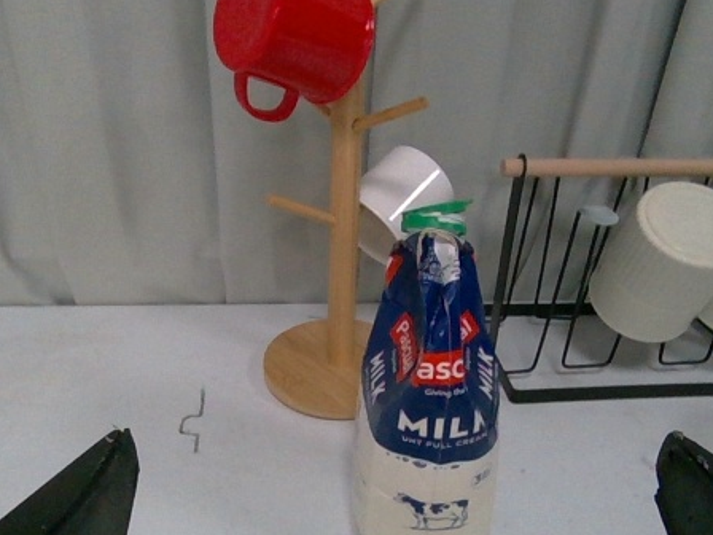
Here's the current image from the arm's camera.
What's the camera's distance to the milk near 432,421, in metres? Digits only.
0.278
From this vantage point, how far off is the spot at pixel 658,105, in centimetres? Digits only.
55.0
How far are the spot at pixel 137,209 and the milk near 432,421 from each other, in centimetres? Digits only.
36.5
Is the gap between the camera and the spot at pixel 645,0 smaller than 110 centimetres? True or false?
True
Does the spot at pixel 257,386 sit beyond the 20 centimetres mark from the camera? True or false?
True
